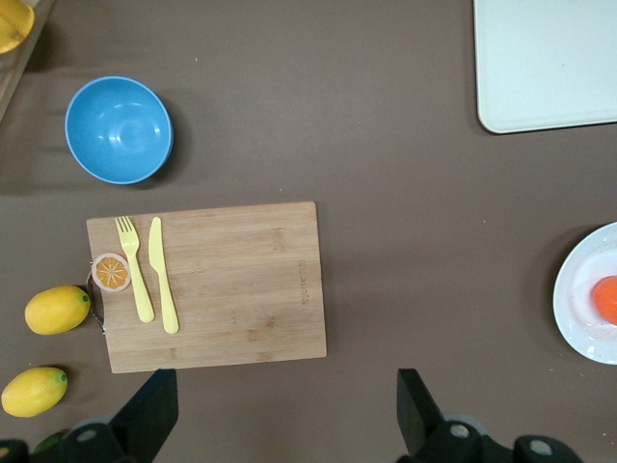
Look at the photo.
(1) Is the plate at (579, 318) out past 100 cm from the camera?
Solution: No.
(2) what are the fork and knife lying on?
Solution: the wooden cutting board
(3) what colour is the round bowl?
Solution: the bowl is blue.
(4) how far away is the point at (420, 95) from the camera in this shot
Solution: Around 53.2 cm.
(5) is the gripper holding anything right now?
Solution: nothing that can be seen
